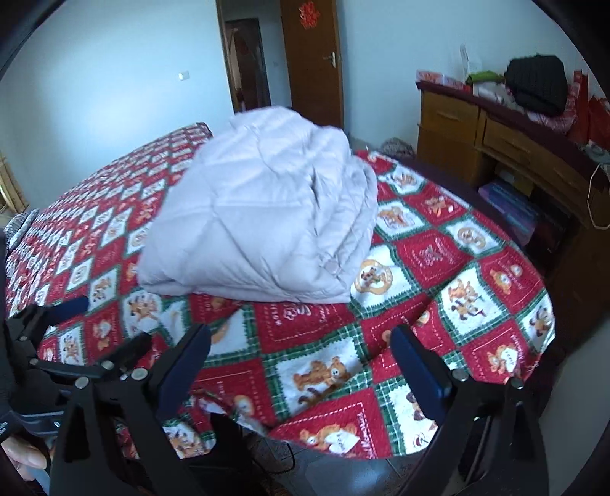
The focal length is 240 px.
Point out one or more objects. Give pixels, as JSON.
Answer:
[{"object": "brown door", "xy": [313, 57]}, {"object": "black garment", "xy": [538, 82]}]

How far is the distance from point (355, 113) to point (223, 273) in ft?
7.332

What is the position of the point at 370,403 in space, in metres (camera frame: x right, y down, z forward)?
(0.057, 0.115, 0.154)

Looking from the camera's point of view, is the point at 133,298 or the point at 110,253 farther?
the point at 110,253

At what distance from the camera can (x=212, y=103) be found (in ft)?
6.338

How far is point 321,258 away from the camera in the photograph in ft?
0.663

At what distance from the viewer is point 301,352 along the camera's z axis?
0.197m

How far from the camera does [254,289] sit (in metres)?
0.208

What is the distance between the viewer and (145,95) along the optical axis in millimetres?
1495

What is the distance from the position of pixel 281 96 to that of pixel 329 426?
461.4cm

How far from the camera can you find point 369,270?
0.263 metres

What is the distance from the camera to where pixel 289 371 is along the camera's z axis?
7.22 inches

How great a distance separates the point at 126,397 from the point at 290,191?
0.192 metres

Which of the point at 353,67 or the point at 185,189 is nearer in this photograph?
the point at 185,189

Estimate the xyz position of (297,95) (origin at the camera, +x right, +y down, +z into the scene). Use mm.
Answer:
(-12, -2015, 2353)

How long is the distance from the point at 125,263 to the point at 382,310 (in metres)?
0.425

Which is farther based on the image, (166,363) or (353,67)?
(353,67)

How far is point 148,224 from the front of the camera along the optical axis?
0.417 meters
